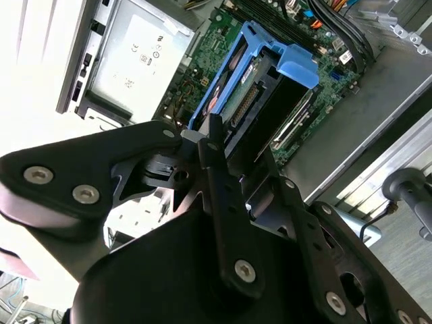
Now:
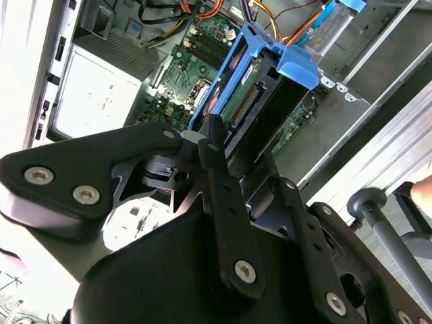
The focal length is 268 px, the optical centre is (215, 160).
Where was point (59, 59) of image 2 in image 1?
[106, 4]
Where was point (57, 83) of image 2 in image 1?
[102, 33]
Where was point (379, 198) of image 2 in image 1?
[417, 178]
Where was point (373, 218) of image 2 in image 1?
[414, 198]
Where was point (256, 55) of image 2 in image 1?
moved
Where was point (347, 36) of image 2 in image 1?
out of view
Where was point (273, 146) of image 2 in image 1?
[311, 122]
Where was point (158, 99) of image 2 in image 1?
[193, 68]
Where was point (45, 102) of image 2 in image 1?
[87, 55]
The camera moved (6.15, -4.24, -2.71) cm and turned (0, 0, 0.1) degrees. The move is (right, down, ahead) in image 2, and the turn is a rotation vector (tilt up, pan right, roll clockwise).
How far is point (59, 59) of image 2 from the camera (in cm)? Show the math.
In image 1: (106, 4)
Lens distortion: small
Without the rotation = (106, 4) rotated by (0, 0, -0.1) degrees = (106, 4)
Disparity in y = 4 − 59 = -55 px
Pixels from centre = 4 − 160 = -156 px
Depth = (focal length × move down − pixels from centre × move ahead) / disparity = (268 × (-4.24) − (-156) × (-2.71)) / (-55) = (-1136.32 − 422.76) / (-55) = -1559.08 / (-55) = 28.3 cm
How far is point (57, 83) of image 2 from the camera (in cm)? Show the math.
In image 1: (102, 33)
Lens distortion: small
Without the rotation = (102, 33) rotated by (0, 0, -0.1) degrees = (102, 33)
Disparity in y = 33 − 83 = -50 px
Pixels from centre = 33 − 160 = -127 px
Depth = (focal length × move down − pixels from centre × move ahead) / disparity = (268 × (-4.24) − (-127) × (-2.71)) / (-50) = (-1136.32 − 344.17) / (-50) = -1480.49 / (-50) = 29.6 cm
